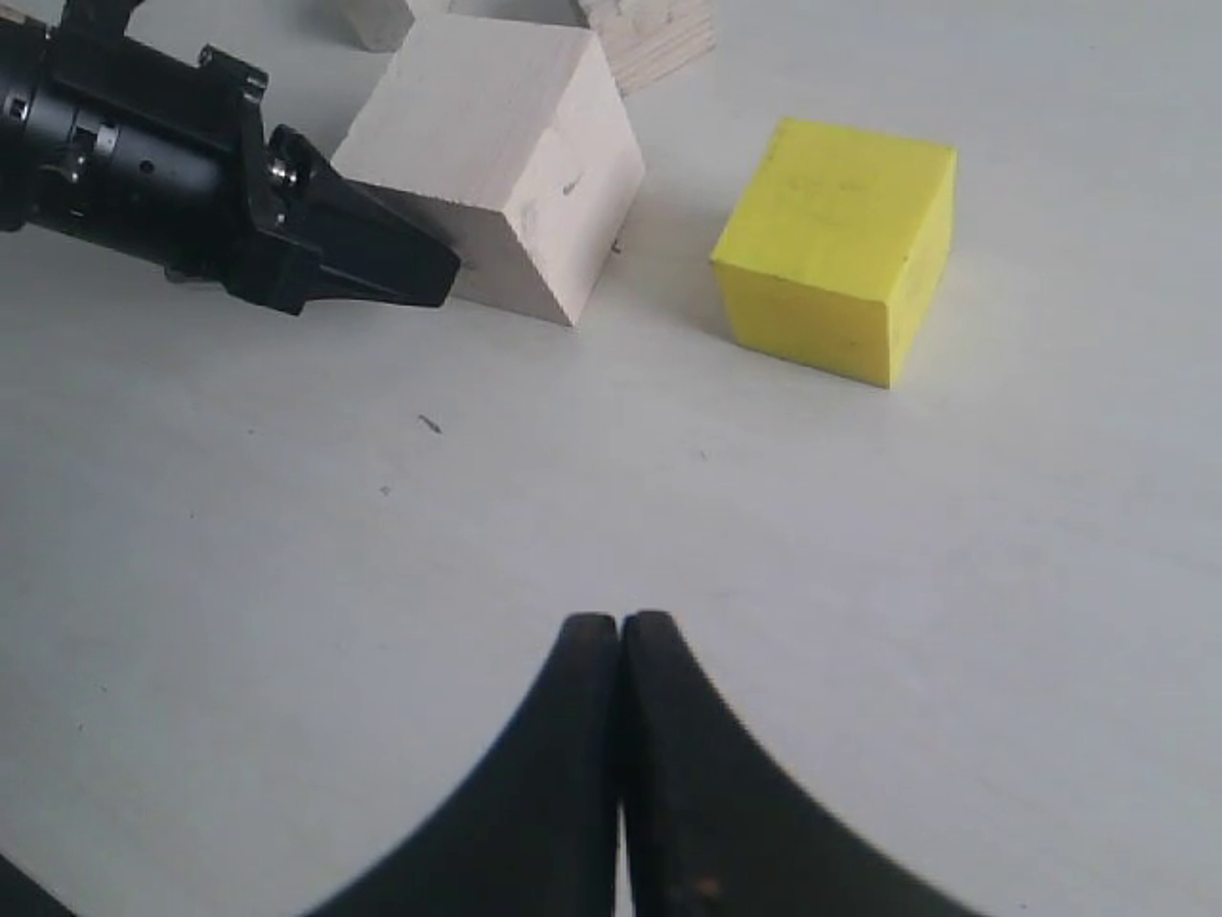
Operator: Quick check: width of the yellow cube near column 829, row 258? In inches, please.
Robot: 3.0in
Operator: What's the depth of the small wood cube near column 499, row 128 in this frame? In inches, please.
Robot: 13.0in
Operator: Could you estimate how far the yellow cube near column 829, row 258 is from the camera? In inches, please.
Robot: 11.7in
